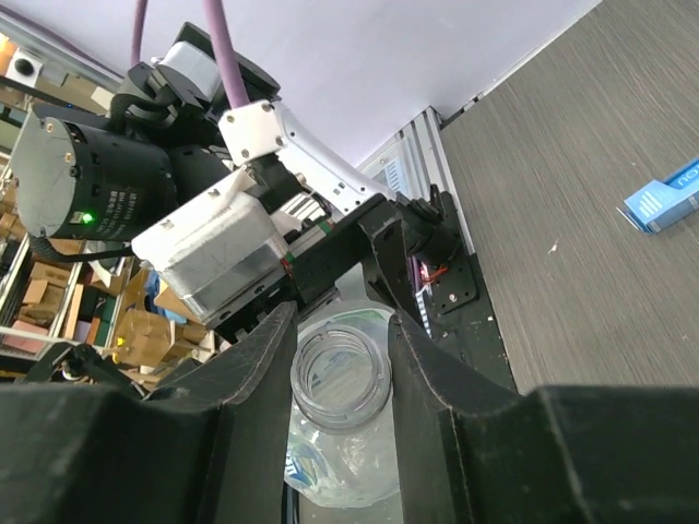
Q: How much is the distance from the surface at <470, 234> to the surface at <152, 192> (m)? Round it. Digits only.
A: 0.50
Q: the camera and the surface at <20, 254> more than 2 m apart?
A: Yes
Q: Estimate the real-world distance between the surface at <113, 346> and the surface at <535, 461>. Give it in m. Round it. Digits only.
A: 3.50
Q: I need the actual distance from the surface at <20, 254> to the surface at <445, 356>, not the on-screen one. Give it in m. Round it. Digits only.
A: 3.89
